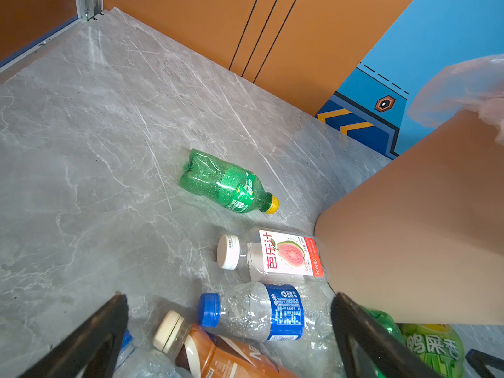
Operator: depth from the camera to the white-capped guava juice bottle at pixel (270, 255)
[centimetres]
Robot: Depth: 27.1 cm.
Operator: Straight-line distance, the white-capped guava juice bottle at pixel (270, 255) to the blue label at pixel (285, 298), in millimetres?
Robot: Roughly 49 mm in a straight line.
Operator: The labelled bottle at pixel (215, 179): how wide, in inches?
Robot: About 2.3 in, judging by the image.
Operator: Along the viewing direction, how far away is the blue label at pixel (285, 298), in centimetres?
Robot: The depth is 24.2 cm.
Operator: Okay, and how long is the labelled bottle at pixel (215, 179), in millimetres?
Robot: close to 160 mm
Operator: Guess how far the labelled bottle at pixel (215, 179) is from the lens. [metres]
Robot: Roughly 0.287 m from the viewpoint.
